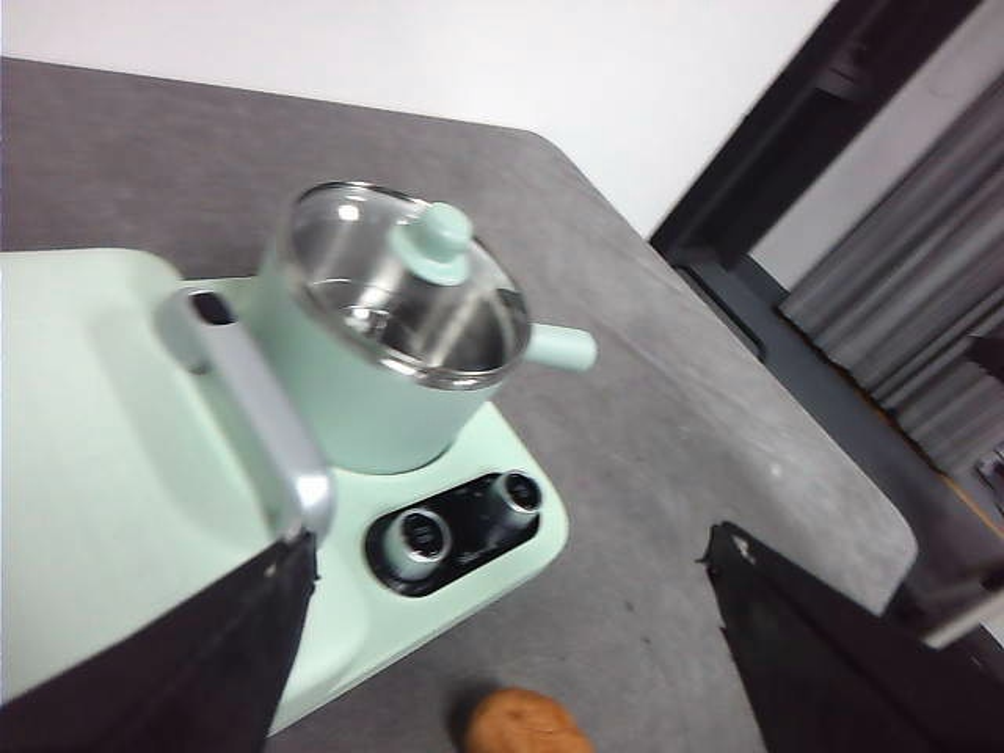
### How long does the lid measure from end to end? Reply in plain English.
That's around 15.0 centimeters.

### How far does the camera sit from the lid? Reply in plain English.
Approximately 40.2 centimeters.

